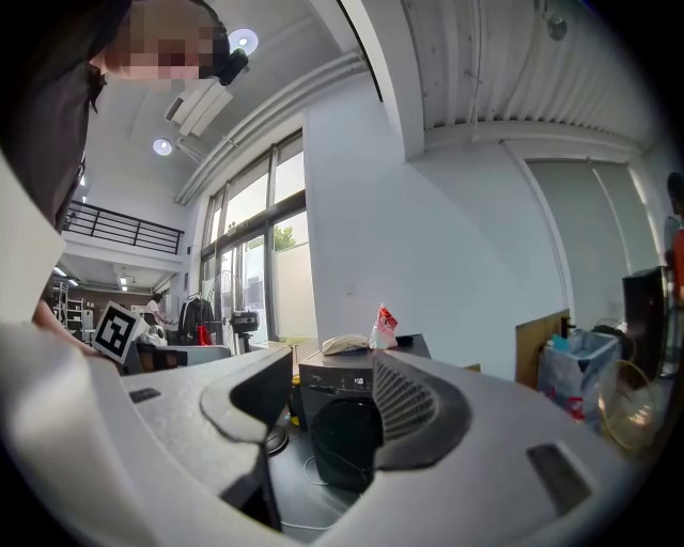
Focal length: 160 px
How far is it from pixel (254, 259) over to pixel (469, 250)? (in mm) A rough figure will do. 2884 millimetres
How far is it from pixel (361, 240) over to pixel (197, 182)? (in mm) A rough figure will do. 4940 millimetres
How far is it from pixel (359, 404) over to pixel (321, 404)? (in mm) A rough figure will do. 200 millimetres
From where the camera stands, is pixel (391, 334) or pixel (359, 404) closer? pixel (359, 404)
what is the distance from camera to pixel (197, 182) minus the distance to pixel (361, 240)
(in mm) A rough figure will do. 1807 millimetres
Between pixel (254, 259) and pixel (321, 404), which is further from where the shot was taken? pixel (254, 259)
camera to pixel (469, 250) distance pls
(in mm) A rough figure will do. 1064 millimetres
